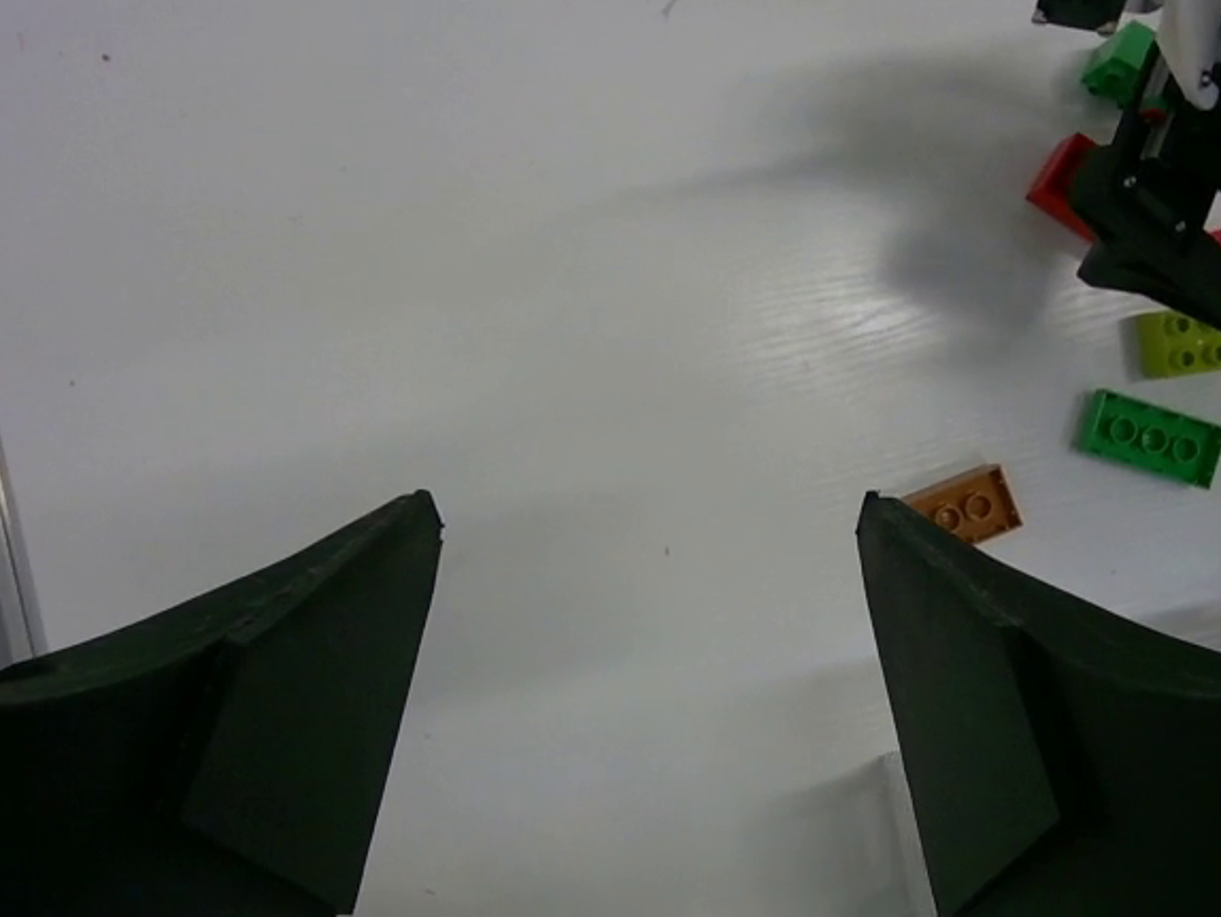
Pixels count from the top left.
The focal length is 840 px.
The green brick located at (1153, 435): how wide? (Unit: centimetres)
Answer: approx. 3.2 centimetres
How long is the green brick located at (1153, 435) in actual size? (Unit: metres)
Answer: approx. 0.068 metres
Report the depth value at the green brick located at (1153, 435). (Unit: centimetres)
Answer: approx. 39.8 centimetres
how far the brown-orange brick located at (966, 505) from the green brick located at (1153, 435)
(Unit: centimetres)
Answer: approx. 9.8 centimetres
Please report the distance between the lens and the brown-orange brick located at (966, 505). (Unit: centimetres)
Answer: approx. 39.3 centimetres
